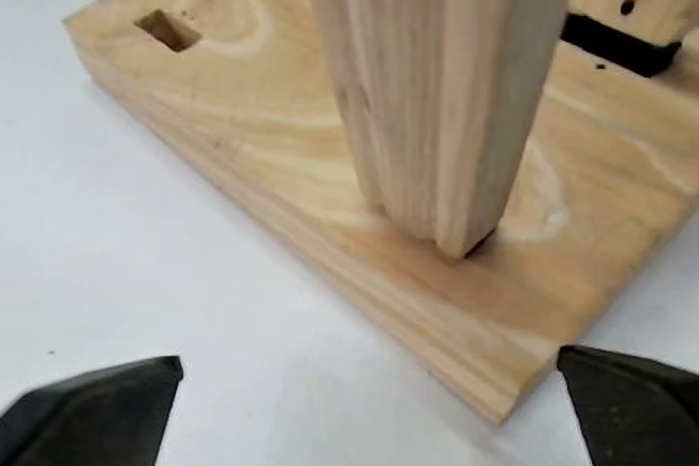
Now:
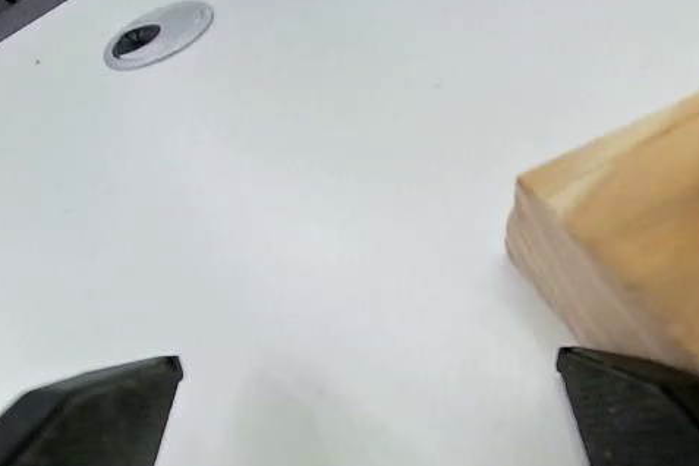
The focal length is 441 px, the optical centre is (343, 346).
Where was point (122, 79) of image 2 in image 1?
out of view
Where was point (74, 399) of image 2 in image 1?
on the gripper
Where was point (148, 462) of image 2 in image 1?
on the gripper
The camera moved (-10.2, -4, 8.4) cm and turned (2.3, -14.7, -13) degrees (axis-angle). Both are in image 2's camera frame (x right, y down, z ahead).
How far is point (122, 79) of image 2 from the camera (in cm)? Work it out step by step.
In image 1: out of view, so can't triangulate
Depth ≈ 24.4 cm
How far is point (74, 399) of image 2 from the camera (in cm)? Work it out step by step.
In image 1: it moves with the camera, so can't triangulate
Depth ≈ 6.5 cm
